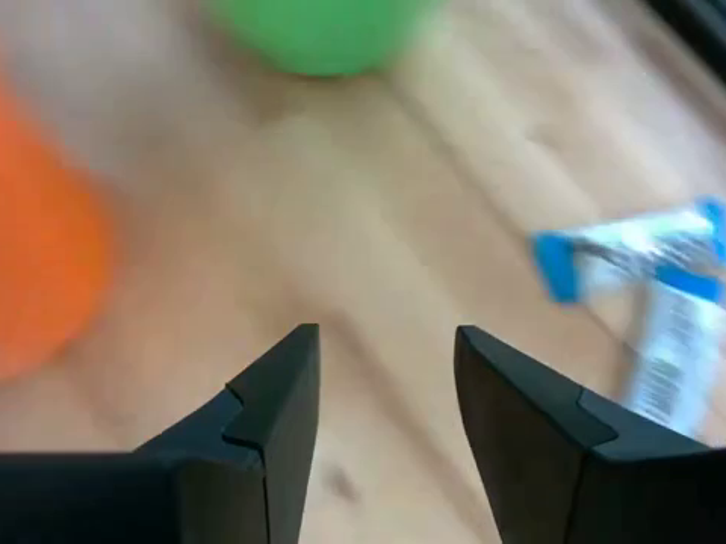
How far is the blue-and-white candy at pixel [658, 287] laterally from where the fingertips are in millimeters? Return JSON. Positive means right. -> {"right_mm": 135}
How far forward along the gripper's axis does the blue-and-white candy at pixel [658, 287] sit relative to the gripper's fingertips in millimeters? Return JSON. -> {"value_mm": 121}
